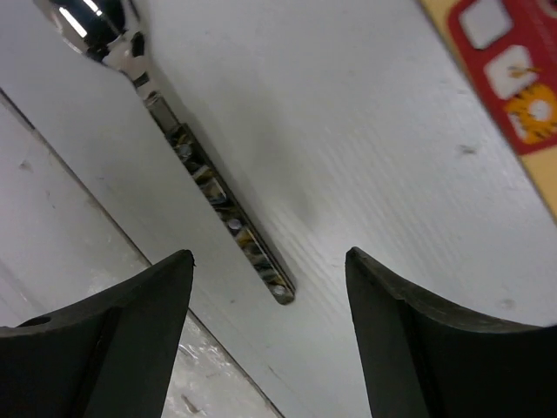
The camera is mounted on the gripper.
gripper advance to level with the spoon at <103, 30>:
85 mm
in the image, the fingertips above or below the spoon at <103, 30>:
below
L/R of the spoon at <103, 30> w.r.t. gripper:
left
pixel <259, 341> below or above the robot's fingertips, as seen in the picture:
below
